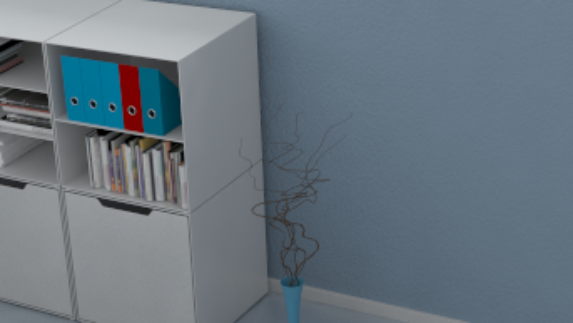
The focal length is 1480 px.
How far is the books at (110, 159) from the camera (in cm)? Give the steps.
Opposite edges: (109, 133), (111, 191)
Real size ~ 21.3 cm
Size in the image = sqrt((111 - 109)**2 + (191 - 133)**2) = 58 px
Depth = focal length * real size / size in the image = 1480 * 21.3 / 58 = 543.5 cm
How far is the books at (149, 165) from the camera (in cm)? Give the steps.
Opposite edges: (149, 138), (151, 200)
Real size ~ 22.5 cm
Size in the image = sqrt((151 - 149)**2 + (200 - 138)**2) = 62 px
Depth = focal length * real size / size in the image = 1480 * 22.5 / 62 = 537.1 cm
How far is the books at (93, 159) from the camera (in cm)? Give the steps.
Opposite edges: (94, 132), (98, 189)
Real size ~ 21.3 cm
Size in the image = sqrt((98 - 94)**2 + (189 - 132)**2) = 57 px
Depth = focal length * real size / size in the image = 1480 * 21.3 / 57 = 553.1 cm
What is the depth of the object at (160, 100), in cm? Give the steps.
Opposite edges: (156, 68), (162, 135)
Real size ~ 23.4 cm
Size in the image = sqrt((162 - 156)**2 + (135 - 68)**2) = 67 px
Depth = focal length * real size / size in the image = 1480 * 23.4 / 67 = 516.9 cm
